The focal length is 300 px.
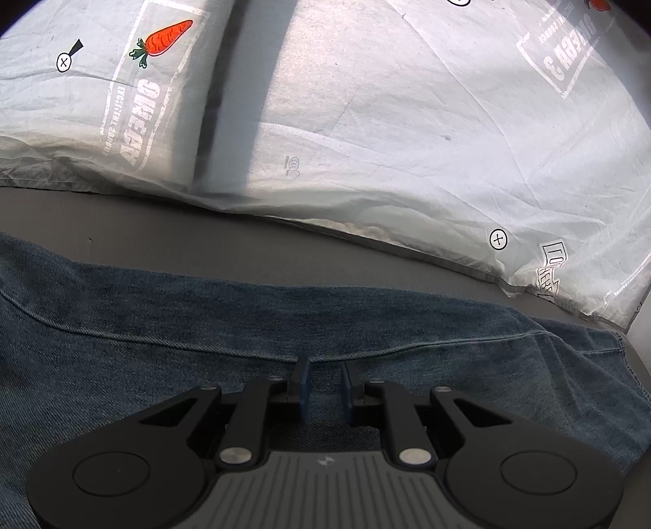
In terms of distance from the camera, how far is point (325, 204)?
11.41 inches

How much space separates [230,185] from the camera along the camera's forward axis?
10.58 inches

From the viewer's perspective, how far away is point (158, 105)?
219 mm

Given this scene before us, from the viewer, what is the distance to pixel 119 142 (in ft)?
0.797

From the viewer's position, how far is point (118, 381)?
113 mm

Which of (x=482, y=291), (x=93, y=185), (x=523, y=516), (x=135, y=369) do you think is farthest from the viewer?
(x=482, y=291)

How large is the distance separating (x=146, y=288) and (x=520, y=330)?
0.944 ft

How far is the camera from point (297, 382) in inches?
4.19

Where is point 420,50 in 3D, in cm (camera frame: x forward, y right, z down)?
(18.9, 8.2, -21.3)

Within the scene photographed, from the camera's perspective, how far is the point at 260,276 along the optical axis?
0.730 ft

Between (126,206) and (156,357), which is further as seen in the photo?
(126,206)

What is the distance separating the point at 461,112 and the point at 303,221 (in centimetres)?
19.3

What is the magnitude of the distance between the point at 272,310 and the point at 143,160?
0.237 metres

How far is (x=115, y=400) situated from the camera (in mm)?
105

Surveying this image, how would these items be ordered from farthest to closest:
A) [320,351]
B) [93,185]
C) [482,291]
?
[482,291], [93,185], [320,351]

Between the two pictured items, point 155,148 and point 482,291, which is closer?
point 155,148

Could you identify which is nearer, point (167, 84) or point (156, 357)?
point (156, 357)

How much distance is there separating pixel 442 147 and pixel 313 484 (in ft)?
0.960

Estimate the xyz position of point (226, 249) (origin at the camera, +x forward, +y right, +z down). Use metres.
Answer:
(0.237, -0.083, -0.036)

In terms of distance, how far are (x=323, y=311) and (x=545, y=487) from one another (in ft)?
0.512

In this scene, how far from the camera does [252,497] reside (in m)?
0.046

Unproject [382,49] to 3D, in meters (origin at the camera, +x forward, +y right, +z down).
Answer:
(0.191, 0.048, -0.209)

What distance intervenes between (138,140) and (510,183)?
42.5 cm
